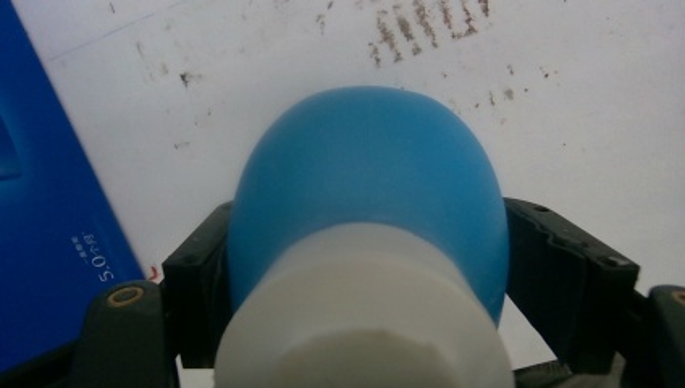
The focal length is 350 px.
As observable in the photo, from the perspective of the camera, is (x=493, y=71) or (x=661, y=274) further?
(x=661, y=274)

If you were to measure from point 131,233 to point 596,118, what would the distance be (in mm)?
307

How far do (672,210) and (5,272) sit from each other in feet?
1.209

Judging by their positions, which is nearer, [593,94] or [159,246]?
[593,94]

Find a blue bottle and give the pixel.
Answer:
(367, 185)

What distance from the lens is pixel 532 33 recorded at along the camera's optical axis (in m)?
0.197

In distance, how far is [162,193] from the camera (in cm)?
23.3

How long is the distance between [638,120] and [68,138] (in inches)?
13.70

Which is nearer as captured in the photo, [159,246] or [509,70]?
[509,70]

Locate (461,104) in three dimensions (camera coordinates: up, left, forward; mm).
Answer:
(54, -71, 209)

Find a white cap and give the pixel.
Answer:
(364, 316)

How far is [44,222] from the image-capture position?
0.190m

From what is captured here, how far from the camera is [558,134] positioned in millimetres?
209

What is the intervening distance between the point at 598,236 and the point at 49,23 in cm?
36.7

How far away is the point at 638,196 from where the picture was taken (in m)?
0.214

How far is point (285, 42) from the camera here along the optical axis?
8.16 inches

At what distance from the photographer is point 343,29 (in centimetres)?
20.4

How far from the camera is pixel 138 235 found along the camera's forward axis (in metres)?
0.241

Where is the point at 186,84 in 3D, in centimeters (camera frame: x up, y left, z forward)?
(6.8, 9.7, 21.6)
